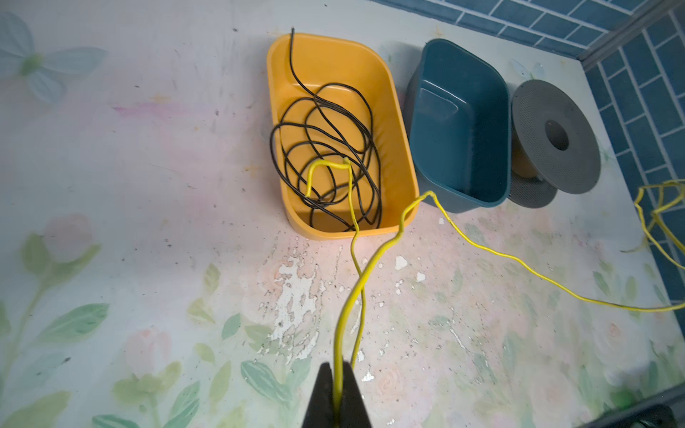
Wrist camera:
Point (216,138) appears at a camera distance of 30 cm.
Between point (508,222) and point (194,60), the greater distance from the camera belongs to point (508,222).
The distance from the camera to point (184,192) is 28 cm.
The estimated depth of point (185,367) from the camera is 24 cm.
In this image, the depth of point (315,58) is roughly 32 cm.
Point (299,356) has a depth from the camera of 27 cm.
